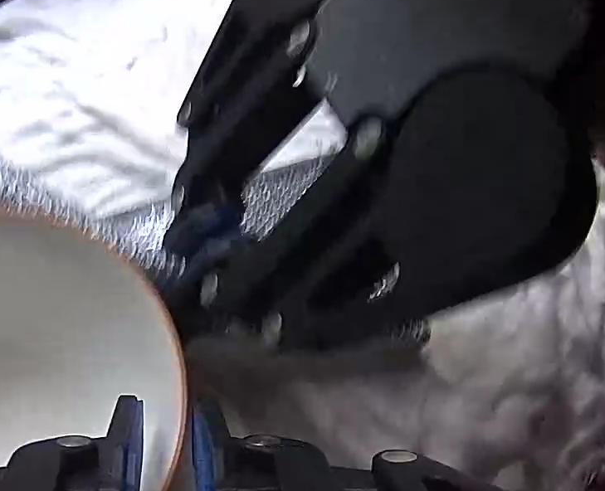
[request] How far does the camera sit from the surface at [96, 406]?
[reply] 0.160 m
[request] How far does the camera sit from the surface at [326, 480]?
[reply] 0.090 m
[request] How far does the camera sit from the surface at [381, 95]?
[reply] 0.132 m
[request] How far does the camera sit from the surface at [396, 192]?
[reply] 0.126 m
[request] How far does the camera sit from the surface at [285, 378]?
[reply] 0.221 m
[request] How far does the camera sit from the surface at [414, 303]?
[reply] 0.119 m
